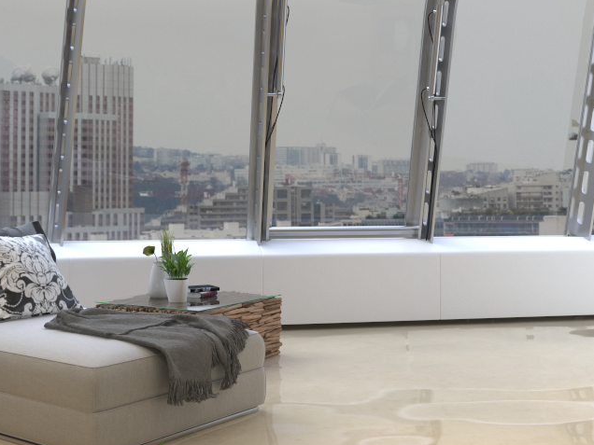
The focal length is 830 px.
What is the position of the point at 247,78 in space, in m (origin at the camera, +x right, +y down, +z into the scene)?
(-0.41, -1.21, 6.91)

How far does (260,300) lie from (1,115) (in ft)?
8.31

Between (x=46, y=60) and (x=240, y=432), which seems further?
(x=46, y=60)

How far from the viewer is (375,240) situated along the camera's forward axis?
289 inches

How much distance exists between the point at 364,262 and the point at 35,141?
9.47 ft

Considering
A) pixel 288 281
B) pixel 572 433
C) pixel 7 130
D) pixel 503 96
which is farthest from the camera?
pixel 503 96

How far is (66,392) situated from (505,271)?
4657mm

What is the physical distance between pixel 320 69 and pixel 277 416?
355cm

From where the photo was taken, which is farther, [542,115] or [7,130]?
[542,115]

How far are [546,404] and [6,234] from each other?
3.25 m

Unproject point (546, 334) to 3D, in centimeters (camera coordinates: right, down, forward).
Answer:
(201, 90, 676)

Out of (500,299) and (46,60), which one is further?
(500,299)

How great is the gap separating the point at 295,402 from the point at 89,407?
1392 mm

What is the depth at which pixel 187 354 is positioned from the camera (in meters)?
3.84

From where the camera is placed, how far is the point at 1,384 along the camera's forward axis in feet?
12.7

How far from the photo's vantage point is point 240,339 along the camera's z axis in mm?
4231

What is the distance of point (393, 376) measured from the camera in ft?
17.2

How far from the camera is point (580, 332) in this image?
6.85 metres

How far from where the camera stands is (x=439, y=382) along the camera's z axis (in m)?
5.08

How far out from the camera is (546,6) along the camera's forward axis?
7.18 metres

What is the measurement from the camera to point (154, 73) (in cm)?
675

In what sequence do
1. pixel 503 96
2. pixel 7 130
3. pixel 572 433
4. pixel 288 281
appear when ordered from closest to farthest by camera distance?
pixel 572 433 < pixel 7 130 < pixel 288 281 < pixel 503 96

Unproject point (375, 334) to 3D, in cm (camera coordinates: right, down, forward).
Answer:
(64, 90, 676)
